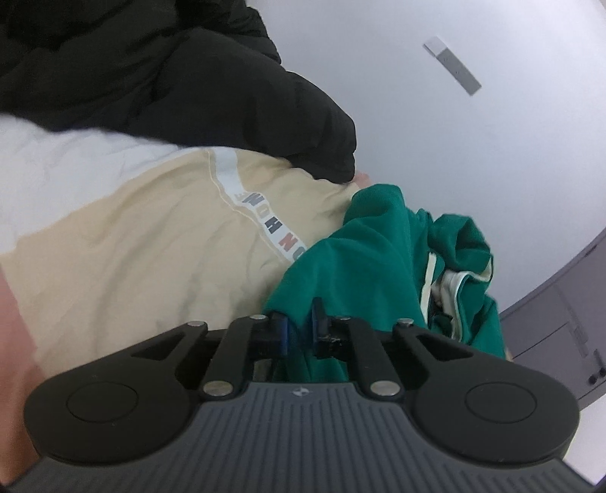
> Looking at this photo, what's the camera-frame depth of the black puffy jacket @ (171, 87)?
Depth: 19.3 cm.
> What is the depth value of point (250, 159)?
It's 29.0 cm away.
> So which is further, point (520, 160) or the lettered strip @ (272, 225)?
Point (520, 160) lies farther out.
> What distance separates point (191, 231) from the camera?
Roughly 18.2 cm.
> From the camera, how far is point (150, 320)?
Looks like 11.9 cm.
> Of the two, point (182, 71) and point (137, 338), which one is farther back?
Point (182, 71).
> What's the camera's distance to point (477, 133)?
The camera is 119.0 cm from point (477, 133).
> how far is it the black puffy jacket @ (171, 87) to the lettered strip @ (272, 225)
Around 15.5 cm, point to point.
